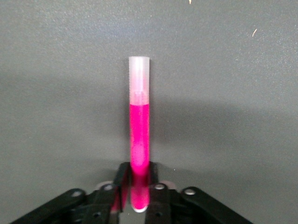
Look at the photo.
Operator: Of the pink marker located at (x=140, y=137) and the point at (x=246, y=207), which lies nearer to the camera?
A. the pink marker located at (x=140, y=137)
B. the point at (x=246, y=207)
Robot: A
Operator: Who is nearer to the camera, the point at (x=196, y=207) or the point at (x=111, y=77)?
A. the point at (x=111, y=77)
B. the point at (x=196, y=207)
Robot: B
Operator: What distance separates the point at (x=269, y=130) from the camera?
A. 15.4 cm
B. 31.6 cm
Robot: A
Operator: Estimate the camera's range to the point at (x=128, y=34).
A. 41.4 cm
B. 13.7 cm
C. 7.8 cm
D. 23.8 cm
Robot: B
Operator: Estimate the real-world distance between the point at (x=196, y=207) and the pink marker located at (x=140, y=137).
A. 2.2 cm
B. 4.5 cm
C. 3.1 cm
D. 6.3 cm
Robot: D
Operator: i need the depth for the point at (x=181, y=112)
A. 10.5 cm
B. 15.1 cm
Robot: B
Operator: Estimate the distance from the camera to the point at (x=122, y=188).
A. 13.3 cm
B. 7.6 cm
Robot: A
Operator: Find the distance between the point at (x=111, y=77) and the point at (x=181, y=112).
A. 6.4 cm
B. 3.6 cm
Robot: A
